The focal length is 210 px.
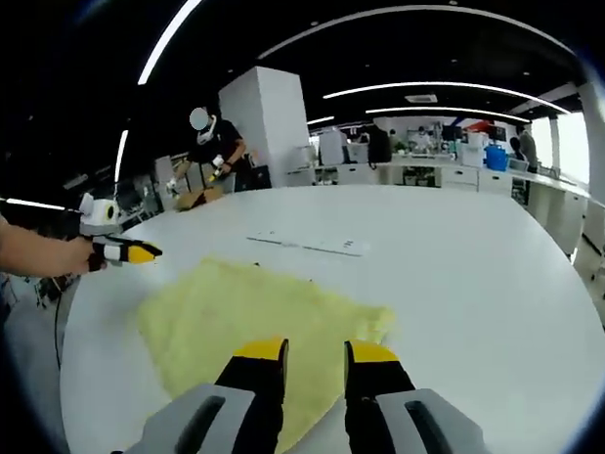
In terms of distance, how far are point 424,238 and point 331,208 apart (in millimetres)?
319

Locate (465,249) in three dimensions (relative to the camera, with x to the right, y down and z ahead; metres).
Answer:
(0.280, 0.032, 0.274)

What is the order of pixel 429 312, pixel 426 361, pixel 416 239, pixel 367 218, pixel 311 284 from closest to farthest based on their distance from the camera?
pixel 426 361, pixel 429 312, pixel 311 284, pixel 416 239, pixel 367 218

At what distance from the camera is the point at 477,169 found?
1.388m

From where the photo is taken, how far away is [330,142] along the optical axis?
2276mm

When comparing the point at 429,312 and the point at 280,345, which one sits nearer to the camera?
the point at 280,345

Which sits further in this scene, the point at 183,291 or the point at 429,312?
the point at 183,291

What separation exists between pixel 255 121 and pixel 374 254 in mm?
2916

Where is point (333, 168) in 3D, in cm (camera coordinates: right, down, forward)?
(36.0, -68.3, 233.8)

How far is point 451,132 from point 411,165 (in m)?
4.056

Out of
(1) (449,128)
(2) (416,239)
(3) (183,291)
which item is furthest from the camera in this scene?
(1) (449,128)

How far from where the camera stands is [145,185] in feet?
14.804

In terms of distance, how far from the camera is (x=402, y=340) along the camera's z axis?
0.159 metres

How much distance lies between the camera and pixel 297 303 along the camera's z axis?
229mm

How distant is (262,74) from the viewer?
2.380 metres

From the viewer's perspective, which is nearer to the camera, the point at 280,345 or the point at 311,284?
the point at 280,345

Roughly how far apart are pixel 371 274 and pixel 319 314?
0.107 m

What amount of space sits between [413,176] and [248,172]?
3.870 metres

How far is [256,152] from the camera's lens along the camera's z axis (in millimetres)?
2836

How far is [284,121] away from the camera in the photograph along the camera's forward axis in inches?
112.79

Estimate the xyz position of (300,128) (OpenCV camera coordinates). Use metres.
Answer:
(-0.044, -1.612, 3.122)

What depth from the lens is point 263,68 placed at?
7.733 feet

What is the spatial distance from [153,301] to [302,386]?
0.285m
